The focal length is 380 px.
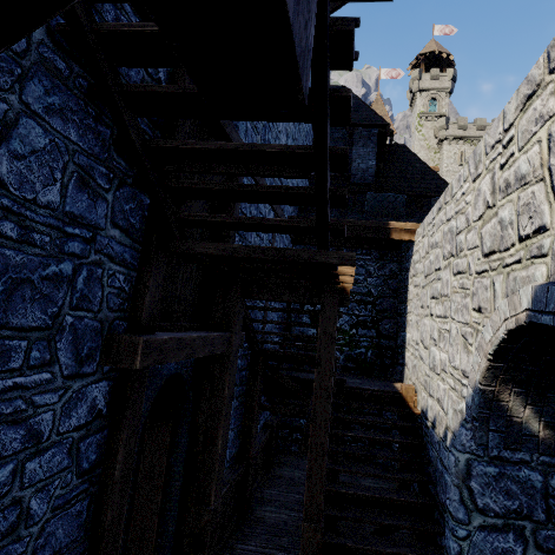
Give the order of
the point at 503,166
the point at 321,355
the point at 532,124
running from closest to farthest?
the point at 532,124
the point at 503,166
the point at 321,355

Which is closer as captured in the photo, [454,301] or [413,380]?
[454,301]

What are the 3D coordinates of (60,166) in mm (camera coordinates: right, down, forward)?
(-1408, -741, 2574)

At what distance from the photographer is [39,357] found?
2.61 metres

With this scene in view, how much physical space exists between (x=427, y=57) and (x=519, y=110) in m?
66.4

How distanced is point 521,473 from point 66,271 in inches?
184

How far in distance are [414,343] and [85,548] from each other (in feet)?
22.8

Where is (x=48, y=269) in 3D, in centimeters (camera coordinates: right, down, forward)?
(-146, -7, 259)

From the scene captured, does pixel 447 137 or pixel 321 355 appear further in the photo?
pixel 447 137

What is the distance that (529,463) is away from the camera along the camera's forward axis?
3.90 m

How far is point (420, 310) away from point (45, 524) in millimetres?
6977

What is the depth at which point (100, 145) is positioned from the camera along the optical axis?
9.57ft

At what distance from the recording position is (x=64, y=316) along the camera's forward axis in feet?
9.10

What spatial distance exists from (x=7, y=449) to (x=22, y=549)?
0.74 metres

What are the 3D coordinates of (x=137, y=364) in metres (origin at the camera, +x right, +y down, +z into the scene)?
(-1.08, 0.67, 3.14)

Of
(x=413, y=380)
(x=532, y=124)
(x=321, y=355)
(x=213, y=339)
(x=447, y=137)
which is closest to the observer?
(x=532, y=124)

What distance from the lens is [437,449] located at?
19.2 ft

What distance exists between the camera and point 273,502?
25.2ft

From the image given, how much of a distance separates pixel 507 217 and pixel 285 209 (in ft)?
25.8

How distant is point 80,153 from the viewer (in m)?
2.73

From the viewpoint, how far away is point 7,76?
7.01 feet

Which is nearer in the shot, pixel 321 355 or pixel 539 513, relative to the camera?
pixel 539 513

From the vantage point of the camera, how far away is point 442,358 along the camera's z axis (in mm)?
5841
